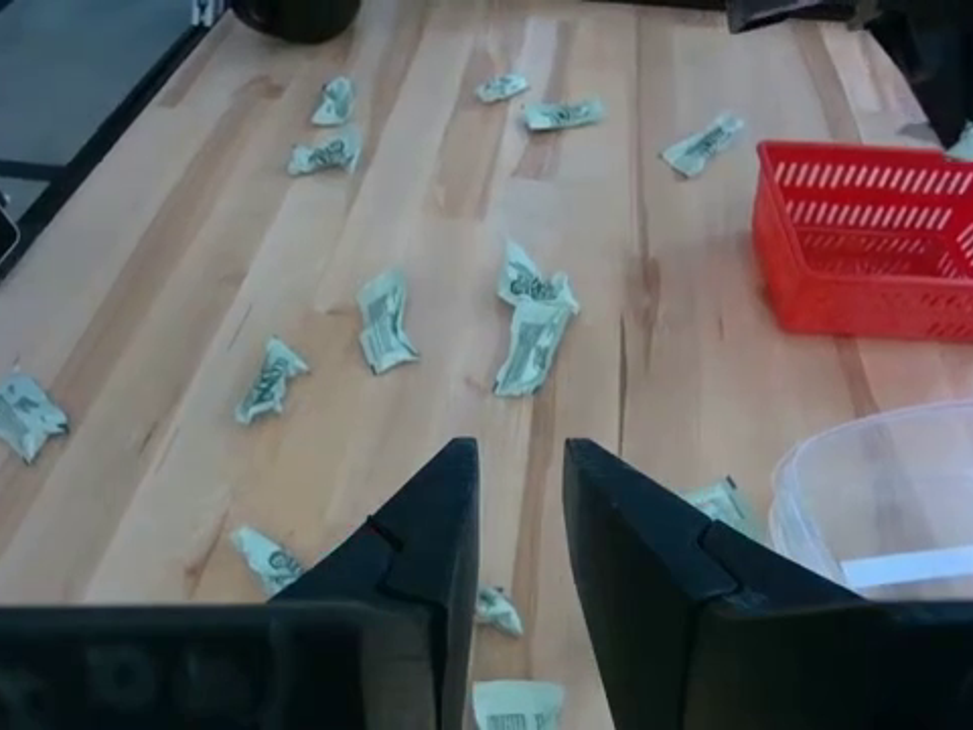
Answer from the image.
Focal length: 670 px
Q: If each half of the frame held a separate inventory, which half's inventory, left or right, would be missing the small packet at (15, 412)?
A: right
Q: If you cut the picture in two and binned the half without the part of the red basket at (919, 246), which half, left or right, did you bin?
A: left
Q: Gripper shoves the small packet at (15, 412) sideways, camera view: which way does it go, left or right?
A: left
